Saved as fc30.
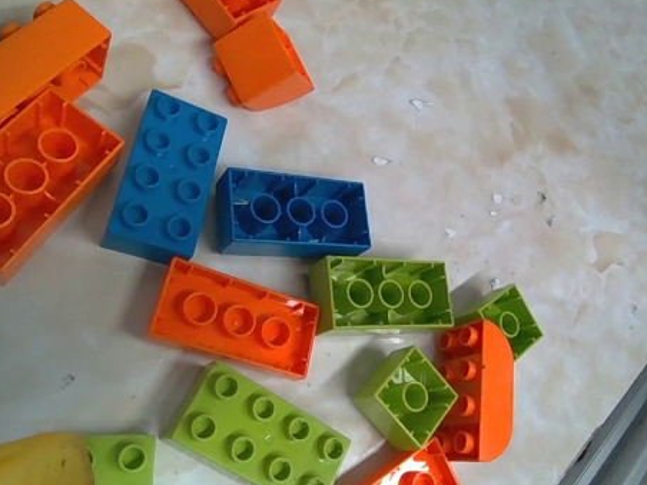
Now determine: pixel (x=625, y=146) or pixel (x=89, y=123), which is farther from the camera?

Pixel (x=625, y=146) is the farther one.

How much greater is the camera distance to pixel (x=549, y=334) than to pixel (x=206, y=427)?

0.117 meters behind.

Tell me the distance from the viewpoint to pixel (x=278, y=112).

Looks like 0.279 meters.

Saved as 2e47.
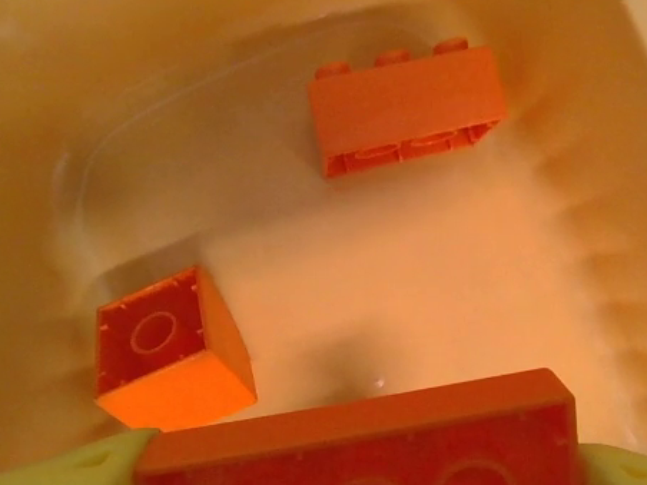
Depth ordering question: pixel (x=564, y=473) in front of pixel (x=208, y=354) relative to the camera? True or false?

true

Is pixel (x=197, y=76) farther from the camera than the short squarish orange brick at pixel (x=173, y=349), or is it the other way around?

I'd go with pixel (x=197, y=76).

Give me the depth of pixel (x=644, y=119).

Roughly 0.115 meters.

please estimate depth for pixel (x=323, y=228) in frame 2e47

Maybe 0.169 meters.

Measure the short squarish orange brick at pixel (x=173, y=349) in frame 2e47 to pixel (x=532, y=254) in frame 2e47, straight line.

Roughly 0.106 meters.

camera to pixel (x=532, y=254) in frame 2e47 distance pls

Roughly 0.166 meters.

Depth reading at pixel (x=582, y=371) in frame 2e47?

About 0.164 meters.

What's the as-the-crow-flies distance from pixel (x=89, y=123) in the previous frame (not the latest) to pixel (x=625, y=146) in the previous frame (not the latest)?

About 0.375 meters, straight-line.

